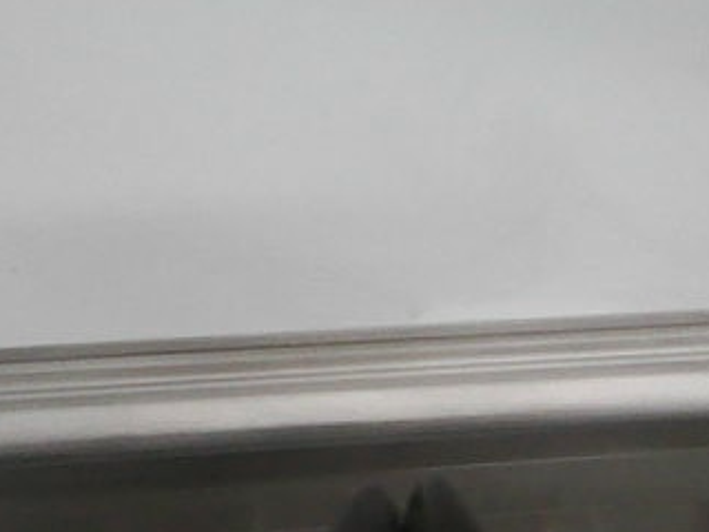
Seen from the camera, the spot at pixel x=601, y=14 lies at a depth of 20.9 cm.
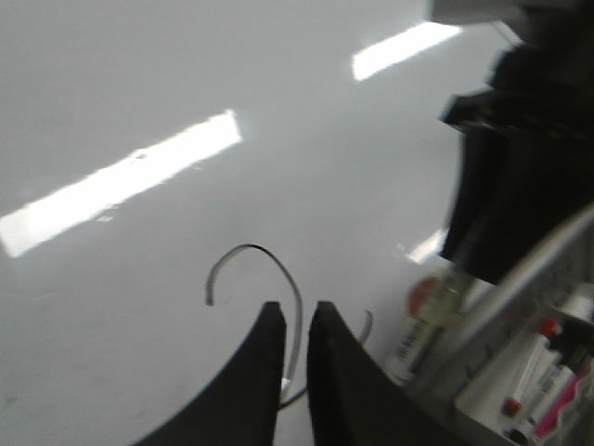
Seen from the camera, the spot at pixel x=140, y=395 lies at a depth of 26.3 cm.
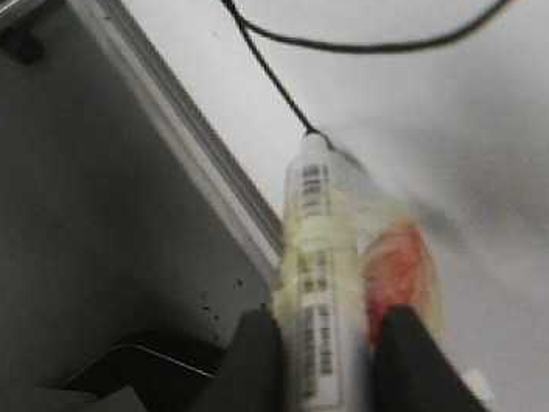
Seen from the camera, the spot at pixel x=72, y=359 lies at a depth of 117.8 cm.
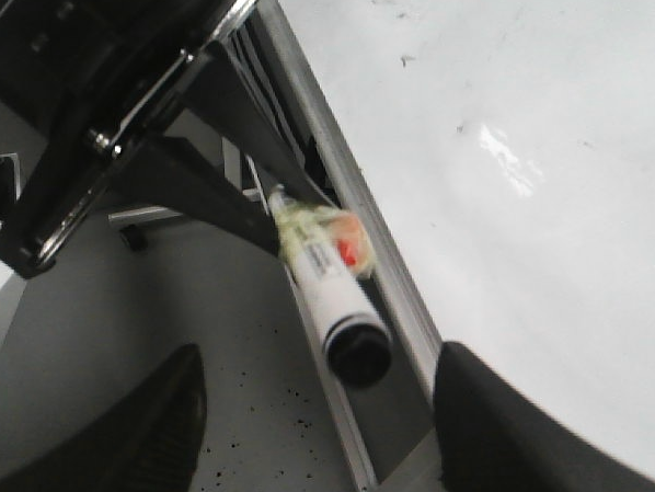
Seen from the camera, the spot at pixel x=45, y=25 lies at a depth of 15.7 cm.
